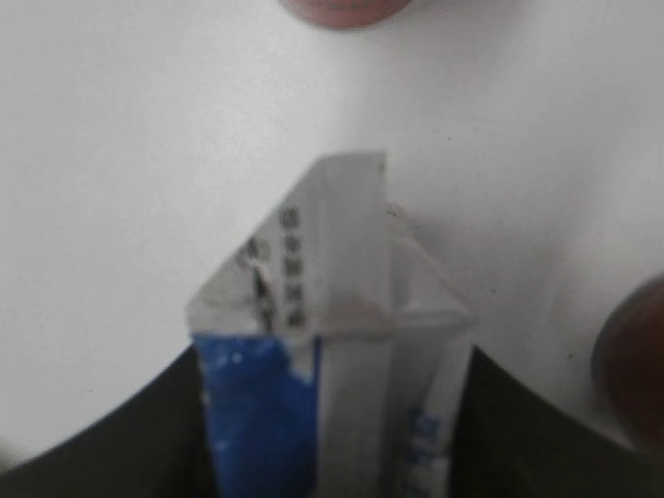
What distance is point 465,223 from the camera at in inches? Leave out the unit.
6.0
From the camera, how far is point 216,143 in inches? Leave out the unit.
6.0
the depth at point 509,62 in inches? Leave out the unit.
5.6
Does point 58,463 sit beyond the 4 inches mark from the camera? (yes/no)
no
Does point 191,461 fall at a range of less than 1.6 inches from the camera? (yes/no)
no
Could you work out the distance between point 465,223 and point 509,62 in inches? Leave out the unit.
1.8
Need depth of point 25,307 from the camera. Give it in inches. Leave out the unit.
6.6
